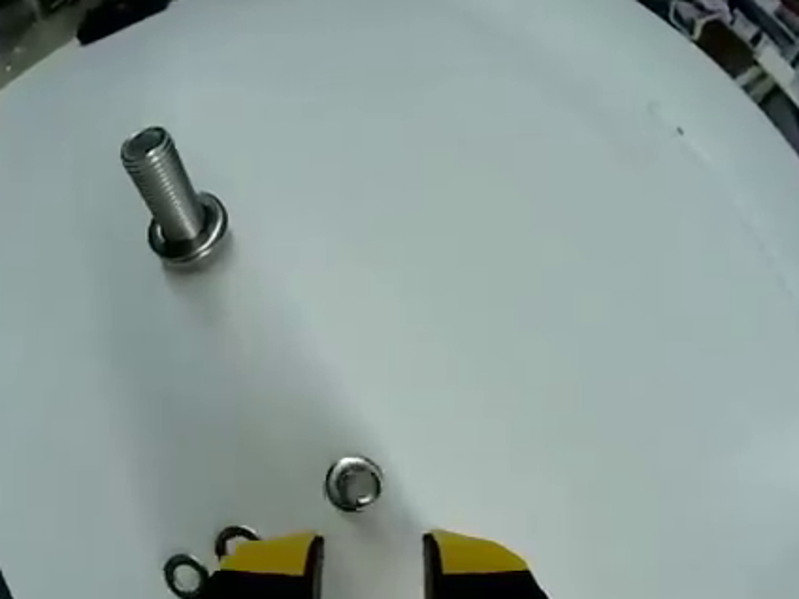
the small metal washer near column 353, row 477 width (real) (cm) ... 2.1
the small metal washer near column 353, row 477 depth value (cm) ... 14.2
